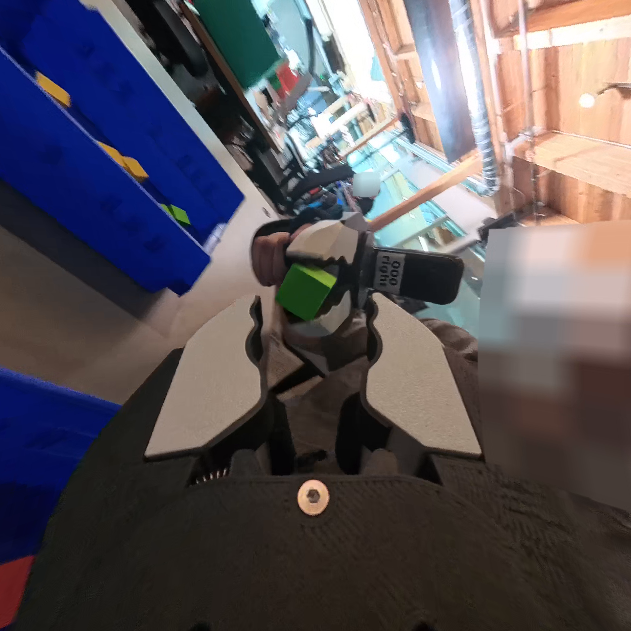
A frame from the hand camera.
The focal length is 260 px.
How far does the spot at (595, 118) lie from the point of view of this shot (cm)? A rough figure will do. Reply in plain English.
The range from the camera to the spot at (595, 118) is 279 cm.

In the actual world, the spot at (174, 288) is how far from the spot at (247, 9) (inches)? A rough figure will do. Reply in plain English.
The 3D distance between the spot at (174, 288) and the spot at (247, 9) comes to 74 in.

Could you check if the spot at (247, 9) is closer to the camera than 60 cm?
No.

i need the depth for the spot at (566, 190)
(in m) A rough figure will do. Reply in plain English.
The spot at (566, 190) has a depth from the camera of 3.51 m.

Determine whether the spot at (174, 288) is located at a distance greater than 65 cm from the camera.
No.

